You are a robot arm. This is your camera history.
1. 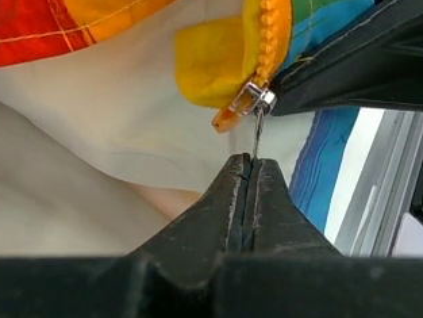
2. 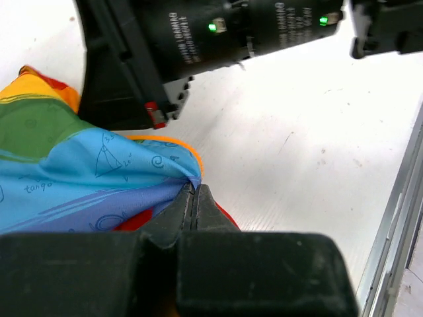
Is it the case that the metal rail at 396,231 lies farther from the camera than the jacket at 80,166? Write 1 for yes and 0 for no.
1
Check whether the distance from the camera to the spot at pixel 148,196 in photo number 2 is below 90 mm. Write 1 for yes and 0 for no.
0
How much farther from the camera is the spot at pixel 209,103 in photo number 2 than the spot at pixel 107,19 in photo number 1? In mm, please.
187 mm
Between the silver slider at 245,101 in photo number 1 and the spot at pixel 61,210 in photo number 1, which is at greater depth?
The spot at pixel 61,210 in photo number 1
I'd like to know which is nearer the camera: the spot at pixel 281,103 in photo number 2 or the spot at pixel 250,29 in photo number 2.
The spot at pixel 250,29 in photo number 2
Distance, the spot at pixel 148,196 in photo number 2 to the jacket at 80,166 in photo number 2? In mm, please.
About 46 mm
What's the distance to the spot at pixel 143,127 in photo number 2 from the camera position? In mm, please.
About 202 mm
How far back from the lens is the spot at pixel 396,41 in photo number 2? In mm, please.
About 132 mm
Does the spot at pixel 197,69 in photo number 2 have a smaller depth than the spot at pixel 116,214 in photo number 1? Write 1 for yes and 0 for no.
1
